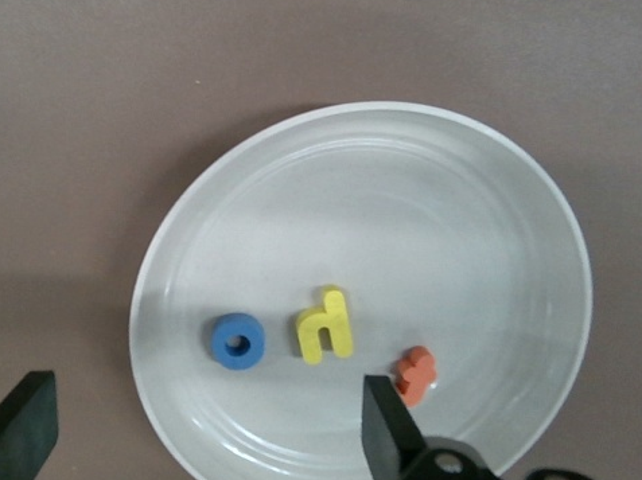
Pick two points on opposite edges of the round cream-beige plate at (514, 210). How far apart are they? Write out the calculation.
Actual size ≈ 19.7 cm
Edge pixels: (132, 368), (585, 242)
Apparent size = √((585 − 132)² + (368 − 242)²) = 470 px
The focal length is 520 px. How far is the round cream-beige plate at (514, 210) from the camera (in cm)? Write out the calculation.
Depth = focal length × actual size ÷ apparent size = 520 × 19.7 ÷ 470 = 21.8 cm
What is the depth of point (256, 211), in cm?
22.4
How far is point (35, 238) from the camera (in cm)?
22.9
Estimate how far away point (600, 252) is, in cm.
24.7
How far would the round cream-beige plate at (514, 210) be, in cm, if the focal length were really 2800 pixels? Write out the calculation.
Depth = focal length × actual size ÷ apparent size = 2800 × 19.7 ÷ 470 = 117.4 cm
